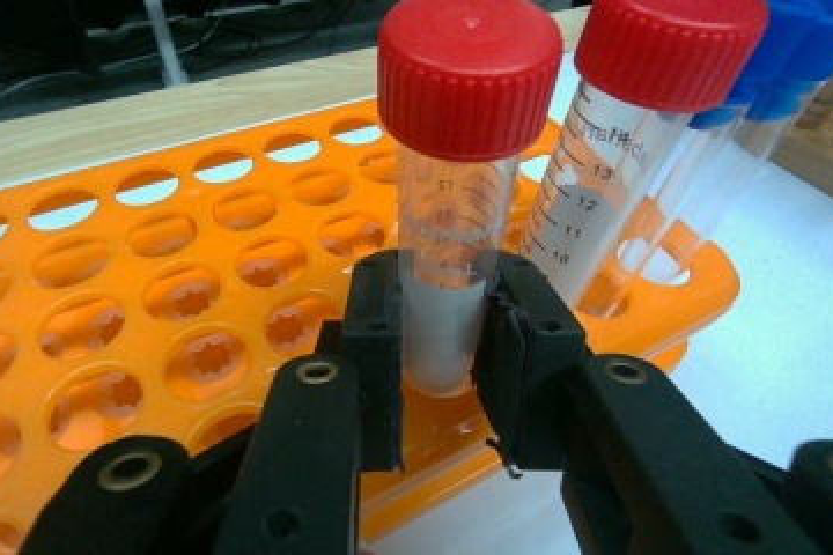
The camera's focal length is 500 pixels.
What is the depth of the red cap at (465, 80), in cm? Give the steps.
Real span ≈ 1.7 cm
Edges: (380, 80), (554, 80)
Span in the image = 554 - 380 = 174 px
Depth = focal length * real span / span in the image = 500 * 1.7 / 174 = 4.9 cm
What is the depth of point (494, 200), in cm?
6.0
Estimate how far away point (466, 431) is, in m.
0.091
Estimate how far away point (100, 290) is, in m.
0.120
